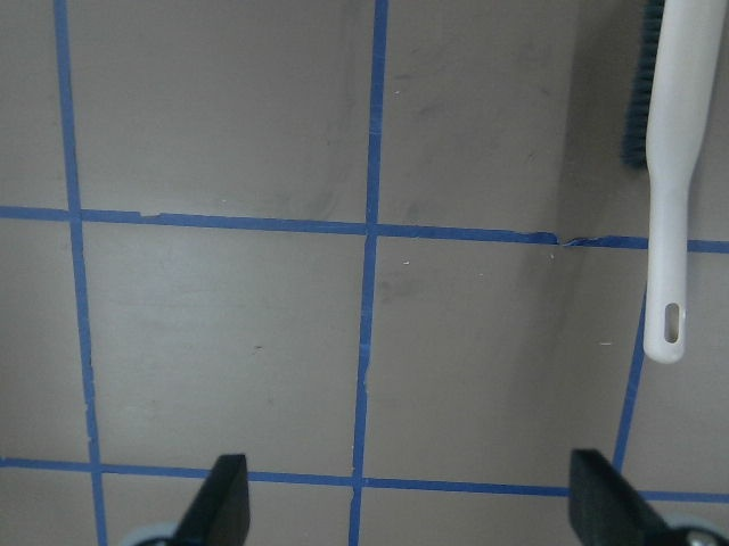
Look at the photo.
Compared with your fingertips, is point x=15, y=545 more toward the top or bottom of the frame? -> bottom
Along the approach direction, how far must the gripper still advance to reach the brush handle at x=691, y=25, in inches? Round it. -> 8 in
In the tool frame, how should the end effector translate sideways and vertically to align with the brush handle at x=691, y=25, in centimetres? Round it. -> right: 20 cm / up: 20 cm
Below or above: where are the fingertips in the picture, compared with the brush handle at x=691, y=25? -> below
